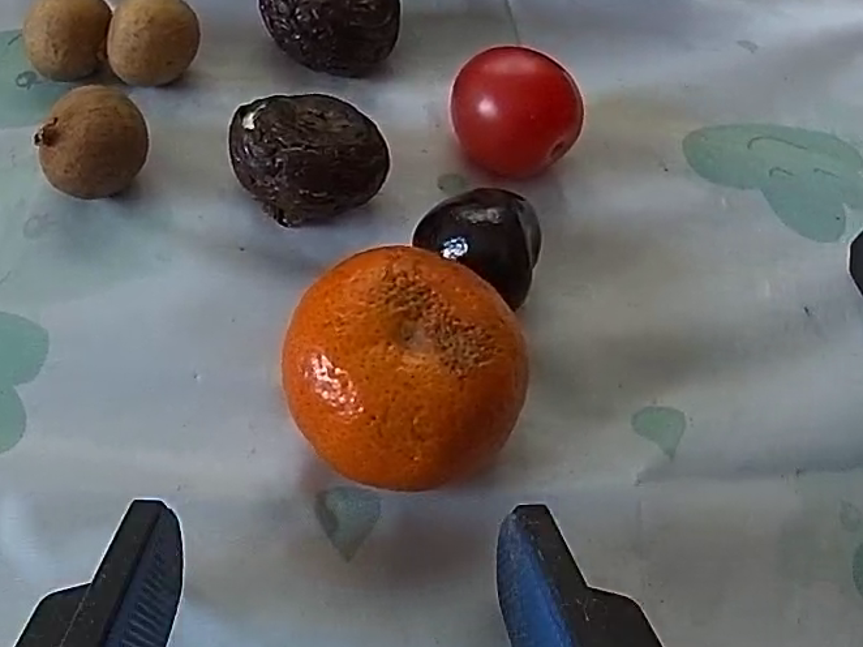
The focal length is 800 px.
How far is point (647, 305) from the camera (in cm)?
16.9
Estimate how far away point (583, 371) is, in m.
0.158
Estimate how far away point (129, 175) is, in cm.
16.9
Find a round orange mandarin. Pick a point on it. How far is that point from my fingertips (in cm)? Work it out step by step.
Where the fingertips would meet: pixel (335, 520), depth ≈ 13.1 cm
Round orange mandarin: pixel (404, 367), depth ≈ 12.3 cm
Forward = object depth - fingertip depth = 12.3 - 13.1 = -0.8 cm
Right of the fingertips ≈ 1.1 cm
Down from the fingertips ≈ -2.6 cm
Straight-line distance = √(forward² + right² + down²) = √((-0.8)² + 1.1² + (-2.6)²) = 2.9 cm
